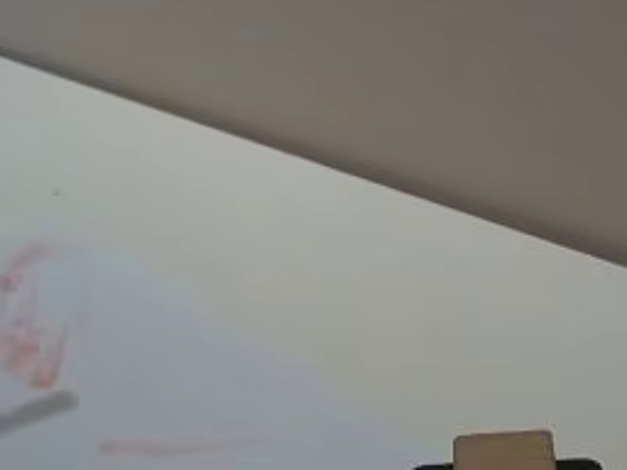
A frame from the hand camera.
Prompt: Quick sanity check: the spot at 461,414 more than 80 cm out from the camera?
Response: No.

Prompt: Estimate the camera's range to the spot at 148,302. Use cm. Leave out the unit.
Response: 42.0

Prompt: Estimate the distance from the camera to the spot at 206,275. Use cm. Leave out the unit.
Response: 43.0

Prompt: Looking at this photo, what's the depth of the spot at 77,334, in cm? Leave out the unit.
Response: 41.0

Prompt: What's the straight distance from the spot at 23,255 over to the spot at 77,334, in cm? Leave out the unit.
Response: 6.4

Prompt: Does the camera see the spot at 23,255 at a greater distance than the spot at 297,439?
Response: Yes.

